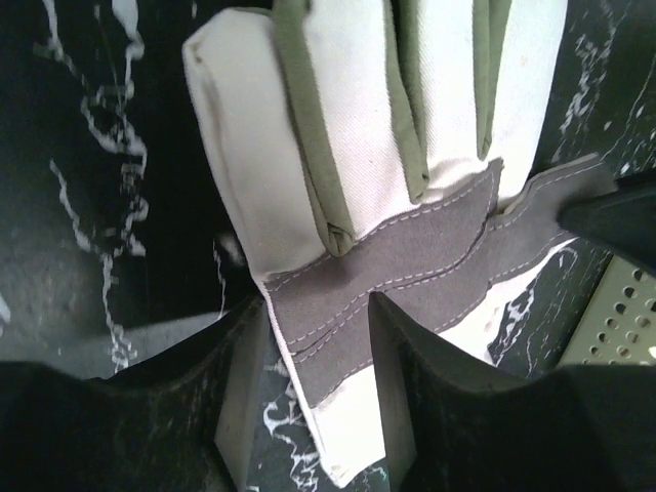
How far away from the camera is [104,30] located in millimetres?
89

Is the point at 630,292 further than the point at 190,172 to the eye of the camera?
Yes

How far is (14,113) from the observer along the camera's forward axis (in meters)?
0.09

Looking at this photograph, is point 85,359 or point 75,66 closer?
point 75,66

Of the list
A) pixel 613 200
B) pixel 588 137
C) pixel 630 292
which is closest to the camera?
pixel 613 200

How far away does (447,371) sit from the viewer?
0.08 m

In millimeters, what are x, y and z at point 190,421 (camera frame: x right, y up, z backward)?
(-20, -26, -61)

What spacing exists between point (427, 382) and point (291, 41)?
0.275 ft

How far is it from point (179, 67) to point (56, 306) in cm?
7.6

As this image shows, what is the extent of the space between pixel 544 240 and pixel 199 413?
0.19 m

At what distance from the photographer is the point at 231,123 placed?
0.338ft

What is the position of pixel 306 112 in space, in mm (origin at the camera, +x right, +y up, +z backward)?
(-4, 37, -108)

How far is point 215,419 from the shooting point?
0.07m

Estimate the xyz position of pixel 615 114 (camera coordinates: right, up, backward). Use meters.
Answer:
(0.151, 0.069, -0.203)

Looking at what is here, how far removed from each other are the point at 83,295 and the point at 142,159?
4.5 cm

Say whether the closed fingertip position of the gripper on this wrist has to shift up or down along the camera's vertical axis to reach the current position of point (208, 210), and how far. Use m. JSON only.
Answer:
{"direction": "up", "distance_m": 0.031}

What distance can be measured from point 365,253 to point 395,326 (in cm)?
4.6

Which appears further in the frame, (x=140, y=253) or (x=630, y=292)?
(x=630, y=292)

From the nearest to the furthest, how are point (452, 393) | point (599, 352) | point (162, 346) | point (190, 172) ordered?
point (452, 393) → point (190, 172) → point (162, 346) → point (599, 352)

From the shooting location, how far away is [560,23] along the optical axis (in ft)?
0.47

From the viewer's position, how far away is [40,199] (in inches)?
3.92

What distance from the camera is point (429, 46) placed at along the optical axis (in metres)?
0.12

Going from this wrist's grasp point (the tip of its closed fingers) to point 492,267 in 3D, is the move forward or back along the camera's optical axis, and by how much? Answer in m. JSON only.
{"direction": "forward", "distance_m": 0.039}

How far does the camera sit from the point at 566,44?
0.527 feet

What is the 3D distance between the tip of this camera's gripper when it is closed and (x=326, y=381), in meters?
0.04

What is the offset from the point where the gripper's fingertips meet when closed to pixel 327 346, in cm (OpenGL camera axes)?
(0.4, -2.0, -1.2)

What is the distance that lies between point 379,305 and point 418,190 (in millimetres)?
45
